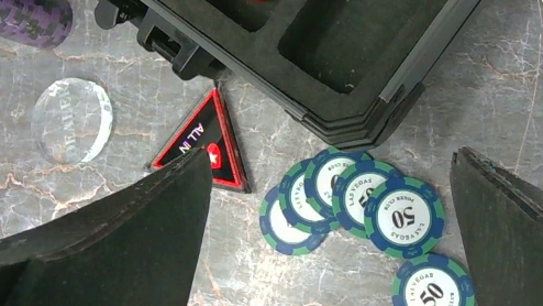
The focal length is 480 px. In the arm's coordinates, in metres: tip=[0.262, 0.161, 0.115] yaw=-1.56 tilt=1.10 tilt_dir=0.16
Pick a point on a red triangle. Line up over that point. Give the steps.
Red triangle: pixel (206, 131)
Going straight down, the gripper lands at: (385, 171)
Gap right in the image ≈ -0.104 m
Gap up in the image ≈ 0.024 m
Image right, in the arm's axes = (cos(yaw), sin(yaw)) = (cos(-1.56), sin(-1.56)) = (0.011, -1.000)
Image up, in the arm's axes = (-sin(yaw), cos(yaw)) = (1.000, 0.011)
Move = gap right × image right + gap up × image up = -0.104 × (0.011, -1.000) + 0.024 × (1.000, 0.011) = (0.023, 0.104) m
Goal = tip + move = (0.262, 0.161) + (0.023, 0.104) = (0.285, 0.265) m
Distance to move = √(0.023² + 0.104²) = 0.107 m
Already lined up (within 0.02 m)? 0.107 ≥ 0.02, so no
